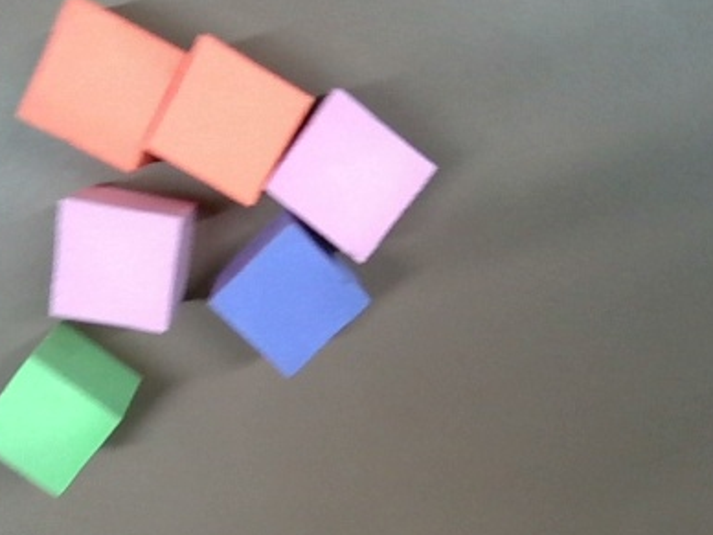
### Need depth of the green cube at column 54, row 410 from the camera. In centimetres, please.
38.0 centimetres, roughly.

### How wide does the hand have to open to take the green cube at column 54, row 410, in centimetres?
roughly 5.9 centimetres

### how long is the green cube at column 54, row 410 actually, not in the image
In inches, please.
Looks like 3.3 inches.

